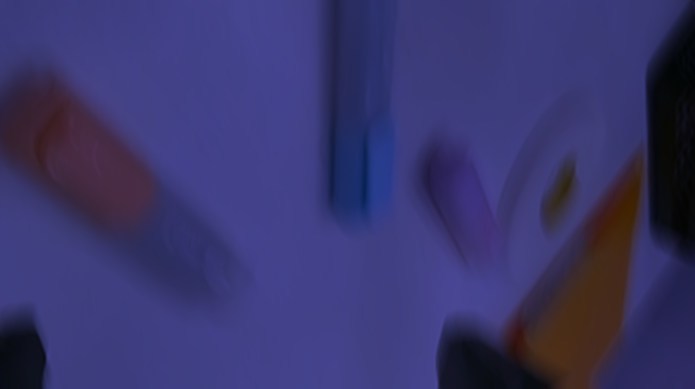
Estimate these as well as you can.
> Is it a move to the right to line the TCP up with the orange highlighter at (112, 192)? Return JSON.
{"value": false}
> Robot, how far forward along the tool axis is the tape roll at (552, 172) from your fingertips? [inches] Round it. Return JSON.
{"value_in": 9}
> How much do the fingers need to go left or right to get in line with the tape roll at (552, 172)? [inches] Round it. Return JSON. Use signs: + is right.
{"right_in": 7}
